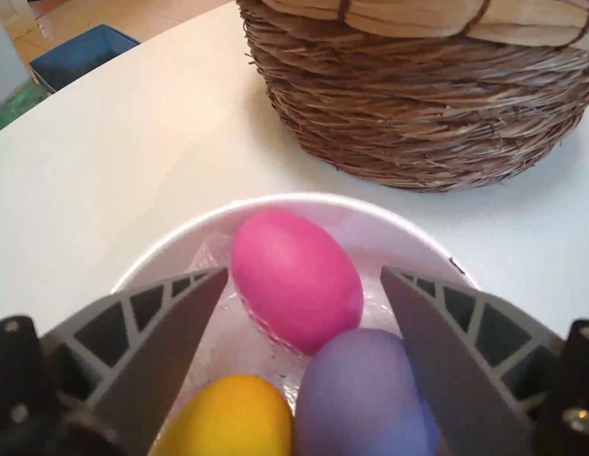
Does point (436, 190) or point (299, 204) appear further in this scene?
point (436, 190)

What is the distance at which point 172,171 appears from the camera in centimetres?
22.1

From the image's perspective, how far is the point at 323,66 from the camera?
0.14 m

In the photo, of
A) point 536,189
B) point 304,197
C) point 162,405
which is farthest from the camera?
point 536,189

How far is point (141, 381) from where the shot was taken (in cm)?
7.8

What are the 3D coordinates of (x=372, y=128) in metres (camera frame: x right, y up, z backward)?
(0.036, 0.045, -0.163)

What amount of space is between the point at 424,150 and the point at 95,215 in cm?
18.2

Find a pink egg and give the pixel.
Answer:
(297, 279)

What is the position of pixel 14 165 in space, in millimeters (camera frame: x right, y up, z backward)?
(-194, 38, -230)

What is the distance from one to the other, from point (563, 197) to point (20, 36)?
9.180ft

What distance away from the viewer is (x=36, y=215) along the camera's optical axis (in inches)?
8.17

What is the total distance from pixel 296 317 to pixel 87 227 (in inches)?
5.74

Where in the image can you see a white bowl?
(343,209)

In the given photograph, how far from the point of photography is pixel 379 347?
10.2 centimetres

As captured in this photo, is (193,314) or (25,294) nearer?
(193,314)

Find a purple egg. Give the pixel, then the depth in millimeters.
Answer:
(364, 422), 94 millimeters

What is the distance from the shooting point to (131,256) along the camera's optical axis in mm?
191

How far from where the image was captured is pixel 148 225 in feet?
0.66

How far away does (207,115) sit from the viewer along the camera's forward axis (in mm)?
246

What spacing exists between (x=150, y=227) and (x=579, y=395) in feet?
0.64
